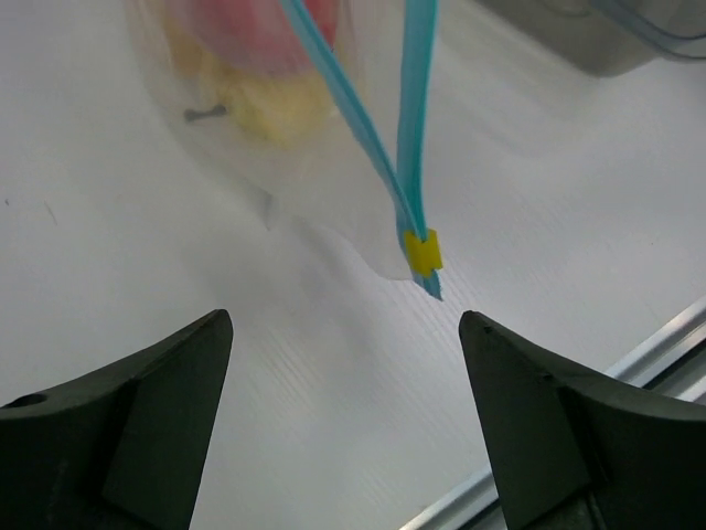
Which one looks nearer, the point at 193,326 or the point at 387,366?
the point at 193,326

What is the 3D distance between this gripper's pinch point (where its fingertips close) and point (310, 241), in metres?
0.155

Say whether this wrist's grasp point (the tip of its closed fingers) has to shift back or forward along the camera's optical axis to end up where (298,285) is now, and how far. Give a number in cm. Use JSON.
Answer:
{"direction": "forward", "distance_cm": 14.6}

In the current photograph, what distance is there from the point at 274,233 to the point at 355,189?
64mm

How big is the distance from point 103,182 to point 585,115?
1.126ft

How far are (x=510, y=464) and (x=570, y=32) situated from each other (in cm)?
31.7

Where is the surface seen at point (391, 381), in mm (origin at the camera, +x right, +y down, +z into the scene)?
(25, 77, 293)

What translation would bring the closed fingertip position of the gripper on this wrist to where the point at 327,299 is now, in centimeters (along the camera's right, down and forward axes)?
(-1.7, 0.2, 14.6)

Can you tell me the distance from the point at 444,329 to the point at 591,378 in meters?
0.205

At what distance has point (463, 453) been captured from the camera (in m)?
0.291

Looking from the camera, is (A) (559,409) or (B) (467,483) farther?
(B) (467,483)

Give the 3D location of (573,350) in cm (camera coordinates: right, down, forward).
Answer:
(15.1, 5.6, 29.5)

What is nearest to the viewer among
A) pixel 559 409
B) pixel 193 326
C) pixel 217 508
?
pixel 559 409

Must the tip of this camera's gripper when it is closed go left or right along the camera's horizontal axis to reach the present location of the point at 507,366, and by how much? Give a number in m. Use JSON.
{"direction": "right", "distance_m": 0.041}

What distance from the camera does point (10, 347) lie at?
0.292 m

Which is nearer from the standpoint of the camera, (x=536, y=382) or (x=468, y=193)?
(x=536, y=382)

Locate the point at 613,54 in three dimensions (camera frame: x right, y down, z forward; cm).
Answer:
(18.5, -15.3, 30.4)

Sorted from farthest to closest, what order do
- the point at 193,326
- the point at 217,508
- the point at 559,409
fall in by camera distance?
the point at 217,508, the point at 193,326, the point at 559,409

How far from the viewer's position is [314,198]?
11.75 inches

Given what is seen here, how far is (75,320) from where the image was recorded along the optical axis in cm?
29.3

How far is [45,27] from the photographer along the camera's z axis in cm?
30.2

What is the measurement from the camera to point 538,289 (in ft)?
0.974

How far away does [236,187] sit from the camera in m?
0.298

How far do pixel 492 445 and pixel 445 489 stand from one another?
198mm

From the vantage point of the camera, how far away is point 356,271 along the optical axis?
0.972ft

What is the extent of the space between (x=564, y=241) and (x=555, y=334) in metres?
0.065

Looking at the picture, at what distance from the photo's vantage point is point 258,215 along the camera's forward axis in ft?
0.976
